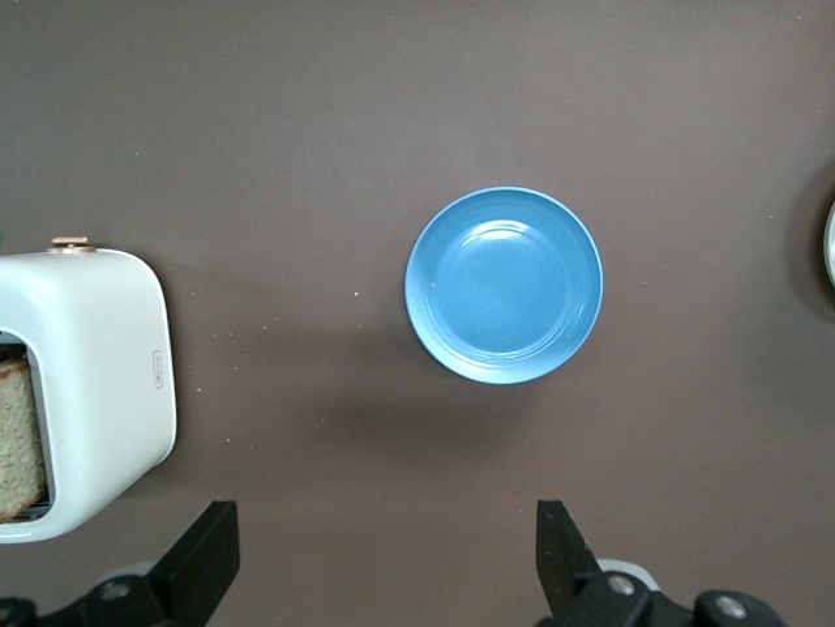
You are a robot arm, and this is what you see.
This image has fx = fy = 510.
Operator: What move in the plane perpendicular to the gripper's axis makes the tool tip face the blue plate at pixel x=504, y=284 head-on?
(a) left by 9.5 cm, up by 6.6 cm
(b) right by 9.5 cm, up by 6.6 cm
(c) left by 9.5 cm, down by 6.6 cm
(d) right by 9.5 cm, down by 6.6 cm
Robot: (b) right by 9.5 cm, up by 6.6 cm
Operator: To get my fingers lined up with the white toaster at pixel x=91, y=379, which way and how far do I move sideways?
(a) left by 24.9 cm
(b) right by 24.9 cm
Robot: (a) left by 24.9 cm
Operator: In the approach direction, what's the distance between the fingertips and the white toaster at pixel x=91, y=379?
(a) 36.2 cm
(b) 22.9 cm
Robot: (b) 22.9 cm
Operator: gripper pushed 50 cm where it points... still short of the blue plate at pixel x=504, y=284?
(a) No
(b) Yes
Robot: (a) No
